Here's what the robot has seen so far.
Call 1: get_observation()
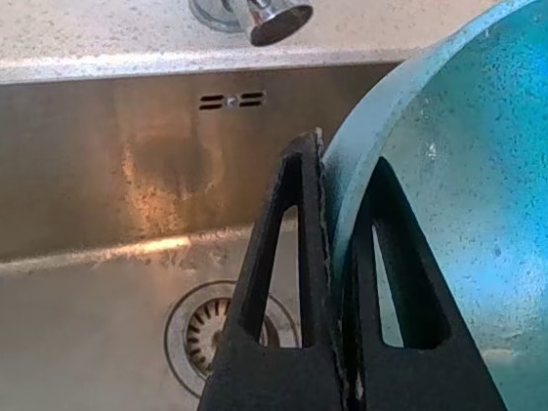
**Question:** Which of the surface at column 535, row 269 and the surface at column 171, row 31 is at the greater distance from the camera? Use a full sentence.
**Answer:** Between the surface at column 171, row 31 and the surface at column 535, row 269, the one that lies farther from the camera is the surface at column 171, row 31.

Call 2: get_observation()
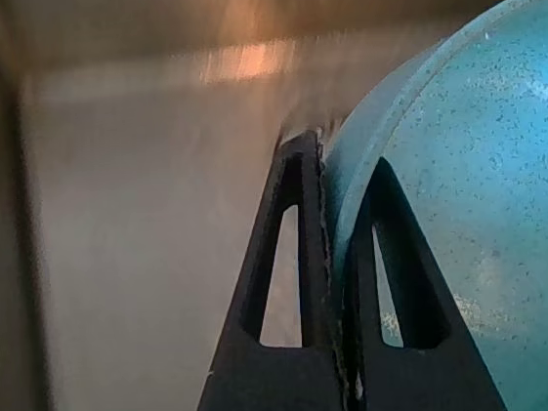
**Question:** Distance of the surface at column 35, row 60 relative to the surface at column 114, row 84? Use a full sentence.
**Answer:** The segment joining the surface at column 114, row 84 and the surface at column 35, row 60 has a length of 63 millimeters.

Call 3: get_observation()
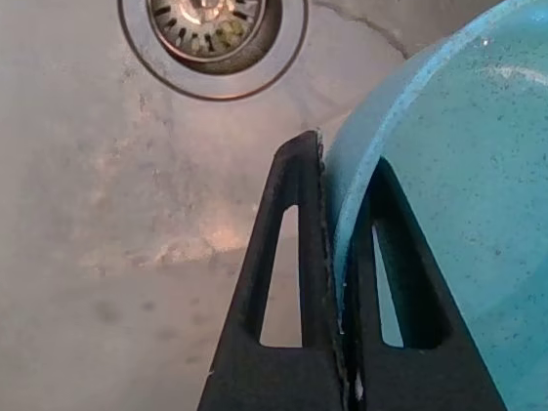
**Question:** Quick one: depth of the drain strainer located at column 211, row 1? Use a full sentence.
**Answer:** The distance from the camera to the drain strainer located at column 211, row 1 is 387 millimeters.

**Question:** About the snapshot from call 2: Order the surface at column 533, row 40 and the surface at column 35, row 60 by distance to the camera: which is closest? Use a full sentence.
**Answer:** Comparing how far the surface at column 533, row 40 and the surface at column 35, row 60 are from the camera, the nearer is the surface at column 533, row 40.

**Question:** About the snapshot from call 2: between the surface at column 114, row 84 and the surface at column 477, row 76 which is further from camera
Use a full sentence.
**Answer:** Given the surface at column 114, row 84 and the surface at column 477, row 76, the farther one from the lens is the surface at column 114, row 84.

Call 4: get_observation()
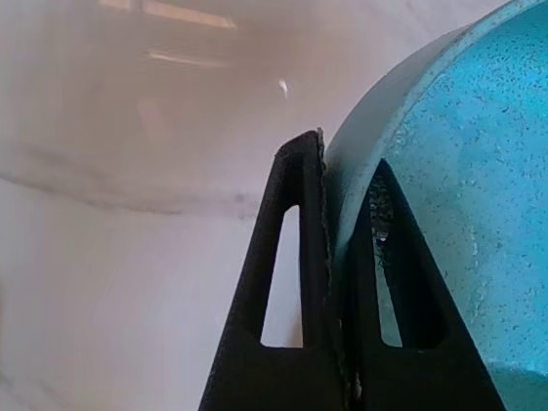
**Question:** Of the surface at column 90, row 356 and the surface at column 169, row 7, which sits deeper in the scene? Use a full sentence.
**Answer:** Comparing the surface at column 169, row 7 and the surface at column 90, row 356, the more distant object is the surface at column 90, row 356.

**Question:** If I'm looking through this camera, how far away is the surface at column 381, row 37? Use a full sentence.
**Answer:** The surface at column 381, row 37 appears at a camera distance of 474 millimeters.

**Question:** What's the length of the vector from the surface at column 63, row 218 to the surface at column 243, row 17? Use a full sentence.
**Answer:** Between the surface at column 63, row 218 and the surface at column 243, row 17, the distance is 187 millimeters.

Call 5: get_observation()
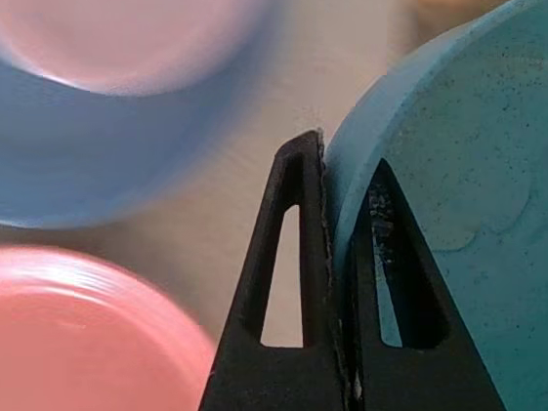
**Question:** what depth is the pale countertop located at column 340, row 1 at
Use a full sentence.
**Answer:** Seen from the camera, the pale countertop located at column 340, row 1 lies at a depth of 302 millimeters.

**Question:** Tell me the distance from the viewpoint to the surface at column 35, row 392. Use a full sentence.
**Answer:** From where the picture was taken, the surface at column 35, row 392 is about 285 millimeters away.

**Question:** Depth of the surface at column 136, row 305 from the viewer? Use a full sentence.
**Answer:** From where the picture was taken, the surface at column 136, row 305 is about 291 millimeters away.

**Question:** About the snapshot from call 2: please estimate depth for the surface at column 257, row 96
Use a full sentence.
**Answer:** The camera sees the surface at column 257, row 96 at a depth of 507 millimeters.

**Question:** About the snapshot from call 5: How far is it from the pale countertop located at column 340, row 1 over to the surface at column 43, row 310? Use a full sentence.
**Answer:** A string stretched from the pale countertop located at column 340, row 1 to the surface at column 43, row 310 would measure 203 millimeters.

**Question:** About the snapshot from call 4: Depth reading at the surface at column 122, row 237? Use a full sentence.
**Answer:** The camera is separated from the surface at column 122, row 237 by 462 millimeters.

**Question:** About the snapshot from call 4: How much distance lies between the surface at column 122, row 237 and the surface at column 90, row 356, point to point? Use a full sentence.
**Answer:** The distance from the surface at column 122, row 237 to the surface at column 90, row 356 is 107 millimeters.

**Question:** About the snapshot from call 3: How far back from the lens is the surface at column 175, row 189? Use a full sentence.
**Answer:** The distance from the camera to the surface at column 175, row 189 is 390 millimeters.

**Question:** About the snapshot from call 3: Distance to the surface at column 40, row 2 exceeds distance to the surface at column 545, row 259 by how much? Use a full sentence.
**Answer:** The depth gap between the surface at column 545, row 259 and the farther surface at column 40, row 2 is 162 millimeters.

